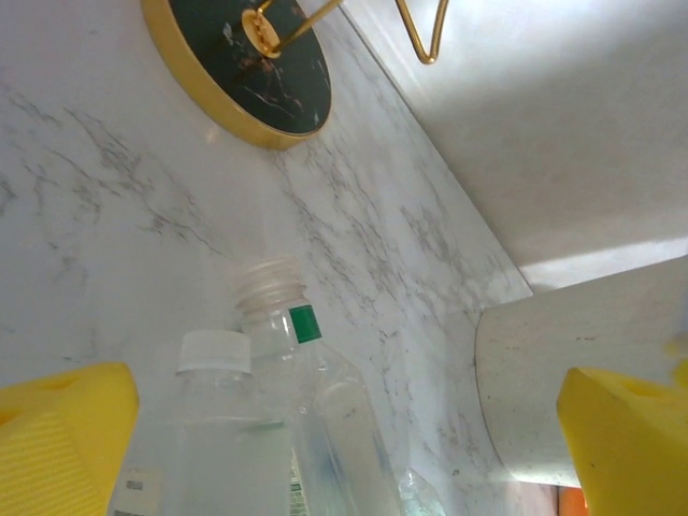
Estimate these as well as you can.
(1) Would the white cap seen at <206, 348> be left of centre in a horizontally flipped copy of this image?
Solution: no
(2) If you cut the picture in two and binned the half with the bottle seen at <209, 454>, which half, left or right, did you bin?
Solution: left
